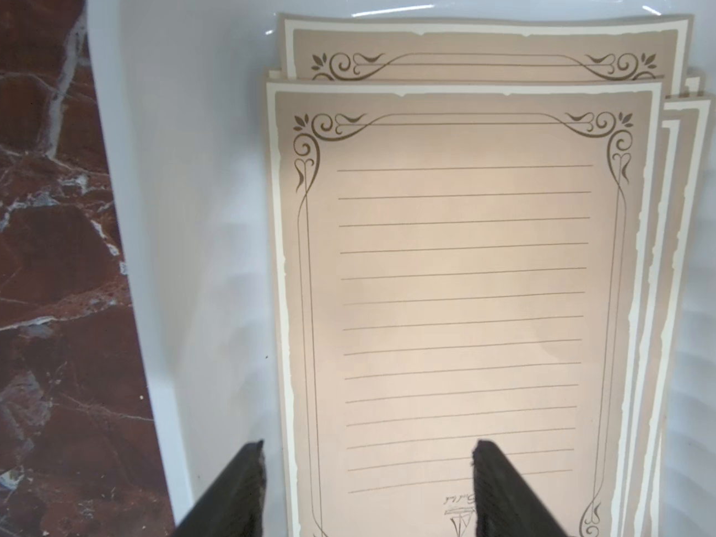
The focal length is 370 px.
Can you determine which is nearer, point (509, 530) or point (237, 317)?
point (509, 530)

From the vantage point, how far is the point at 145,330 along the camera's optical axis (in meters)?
0.11

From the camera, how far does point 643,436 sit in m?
0.21

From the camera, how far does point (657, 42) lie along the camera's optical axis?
163 millimetres

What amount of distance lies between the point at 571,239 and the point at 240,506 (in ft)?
0.58

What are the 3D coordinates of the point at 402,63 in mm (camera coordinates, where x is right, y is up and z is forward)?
(20, 87, 163)

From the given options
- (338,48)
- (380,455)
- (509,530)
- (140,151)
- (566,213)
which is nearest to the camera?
(509,530)

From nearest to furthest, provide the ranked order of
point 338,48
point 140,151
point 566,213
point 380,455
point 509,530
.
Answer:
point 509,530
point 140,151
point 338,48
point 566,213
point 380,455

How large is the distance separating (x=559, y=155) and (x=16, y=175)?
0.822ft

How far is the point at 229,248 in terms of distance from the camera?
15.3 centimetres

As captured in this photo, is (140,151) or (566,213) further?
(566,213)

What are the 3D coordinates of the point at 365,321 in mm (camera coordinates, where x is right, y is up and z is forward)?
(4, -24, 186)

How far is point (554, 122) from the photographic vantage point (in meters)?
0.17

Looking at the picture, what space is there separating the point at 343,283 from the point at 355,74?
91 millimetres

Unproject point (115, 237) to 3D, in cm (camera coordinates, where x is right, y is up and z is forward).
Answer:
(-11.3, 1.4, 17.6)

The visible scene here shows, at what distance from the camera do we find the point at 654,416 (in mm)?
203

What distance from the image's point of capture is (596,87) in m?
0.17

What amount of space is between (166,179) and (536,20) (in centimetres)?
16.9

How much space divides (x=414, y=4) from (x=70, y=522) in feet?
0.96

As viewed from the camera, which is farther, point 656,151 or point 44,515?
point 44,515

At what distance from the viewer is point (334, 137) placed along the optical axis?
0.17 metres

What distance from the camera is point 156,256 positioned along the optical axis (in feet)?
0.37

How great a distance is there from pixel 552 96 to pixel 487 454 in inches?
6.11
